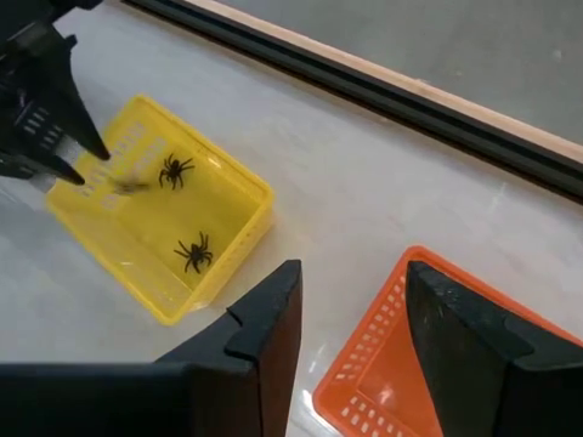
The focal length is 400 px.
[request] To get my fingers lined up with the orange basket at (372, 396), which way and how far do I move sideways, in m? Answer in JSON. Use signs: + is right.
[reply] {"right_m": 0.02}
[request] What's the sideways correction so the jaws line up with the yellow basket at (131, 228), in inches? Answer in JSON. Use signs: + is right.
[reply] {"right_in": -7}
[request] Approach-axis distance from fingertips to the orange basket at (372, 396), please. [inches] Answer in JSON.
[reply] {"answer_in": 4}
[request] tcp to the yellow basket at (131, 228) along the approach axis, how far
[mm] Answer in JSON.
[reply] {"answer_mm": 218}
